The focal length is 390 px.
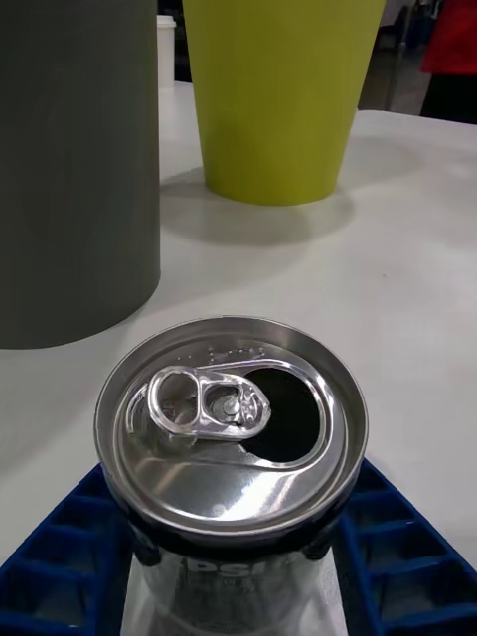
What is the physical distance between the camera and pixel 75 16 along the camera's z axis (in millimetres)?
158

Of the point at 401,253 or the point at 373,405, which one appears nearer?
the point at 373,405

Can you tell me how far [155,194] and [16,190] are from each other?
91 millimetres

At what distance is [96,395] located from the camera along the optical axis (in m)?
0.21

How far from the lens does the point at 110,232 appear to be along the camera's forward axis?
0.22 meters

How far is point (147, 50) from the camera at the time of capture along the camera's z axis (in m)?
0.20

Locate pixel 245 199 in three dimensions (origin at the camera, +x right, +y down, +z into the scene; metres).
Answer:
(0.009, -0.130, 0.418)

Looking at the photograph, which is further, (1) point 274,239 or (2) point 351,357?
(1) point 274,239

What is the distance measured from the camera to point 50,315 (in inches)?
8.99

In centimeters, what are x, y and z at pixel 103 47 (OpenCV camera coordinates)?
(-6.0, -12.2, 17.3)

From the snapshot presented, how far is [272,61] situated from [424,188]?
0.25m

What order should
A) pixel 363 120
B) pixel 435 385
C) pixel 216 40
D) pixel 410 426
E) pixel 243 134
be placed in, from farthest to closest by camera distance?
pixel 363 120 → pixel 243 134 → pixel 216 40 → pixel 435 385 → pixel 410 426

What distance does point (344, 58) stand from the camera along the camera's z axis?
33.4 cm

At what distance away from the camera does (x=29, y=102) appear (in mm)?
164

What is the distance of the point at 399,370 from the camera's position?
0.755 feet

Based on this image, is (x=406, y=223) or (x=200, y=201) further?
(x=200, y=201)

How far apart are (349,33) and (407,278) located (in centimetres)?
21.1

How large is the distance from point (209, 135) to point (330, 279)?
0.21m

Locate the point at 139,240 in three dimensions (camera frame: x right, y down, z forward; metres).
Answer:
(-0.062, -0.050, 0.246)

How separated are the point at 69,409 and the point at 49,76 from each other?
0.511 feet

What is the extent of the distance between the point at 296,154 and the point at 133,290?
0.23 metres

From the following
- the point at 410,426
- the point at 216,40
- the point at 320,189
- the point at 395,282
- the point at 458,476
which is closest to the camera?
the point at 458,476

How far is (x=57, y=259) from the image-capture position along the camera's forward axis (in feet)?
0.69
